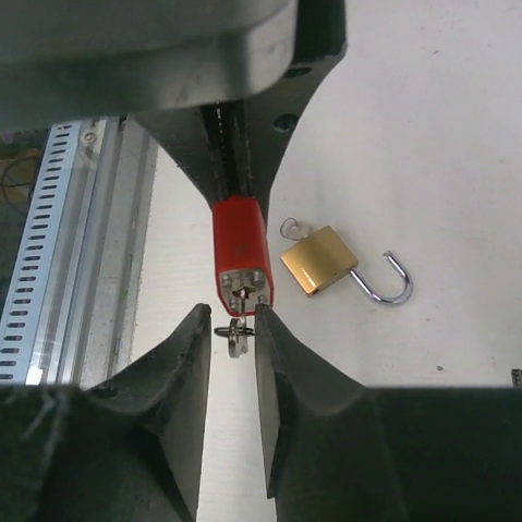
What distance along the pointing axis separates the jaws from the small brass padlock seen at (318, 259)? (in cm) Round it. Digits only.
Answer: 13
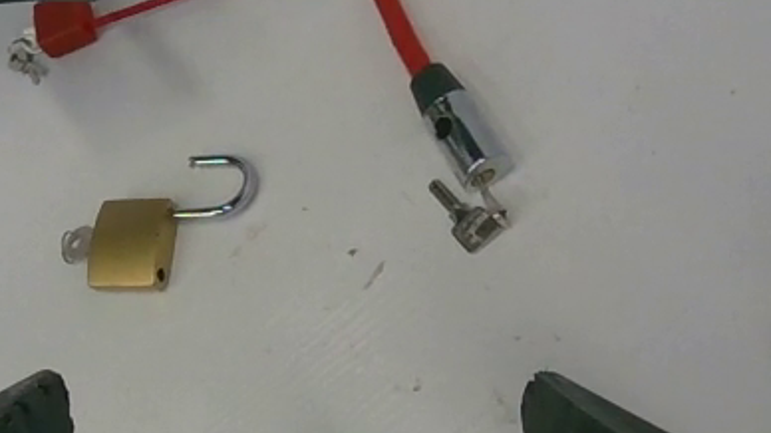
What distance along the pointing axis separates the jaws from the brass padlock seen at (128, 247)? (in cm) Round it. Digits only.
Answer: 18
